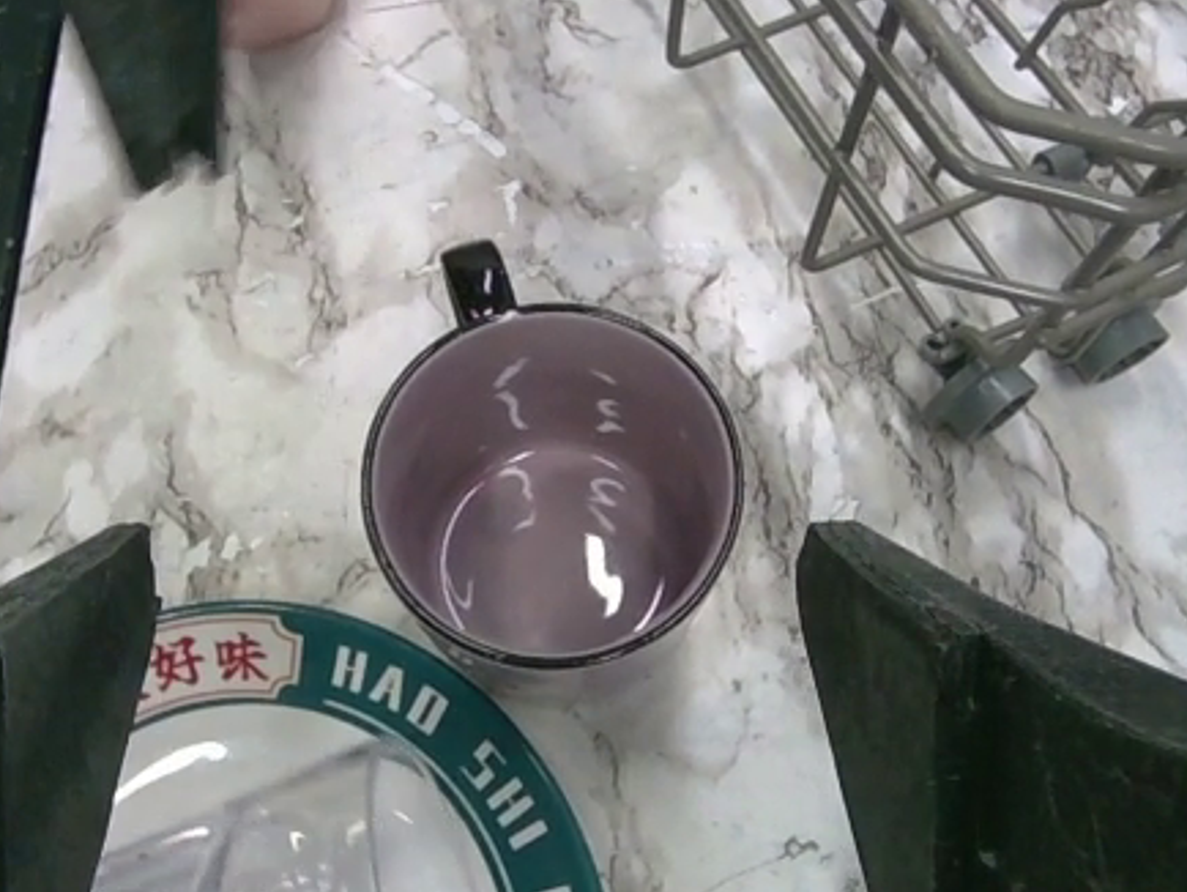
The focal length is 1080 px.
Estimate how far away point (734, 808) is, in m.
0.300
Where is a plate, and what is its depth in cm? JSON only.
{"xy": [258, 690], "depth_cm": 30.0}
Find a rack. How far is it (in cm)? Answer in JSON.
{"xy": [1054, 1], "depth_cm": 40.8}
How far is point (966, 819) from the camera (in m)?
0.096
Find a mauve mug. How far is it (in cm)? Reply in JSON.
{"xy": [551, 452], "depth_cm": 33.2}
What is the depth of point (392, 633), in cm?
29.3
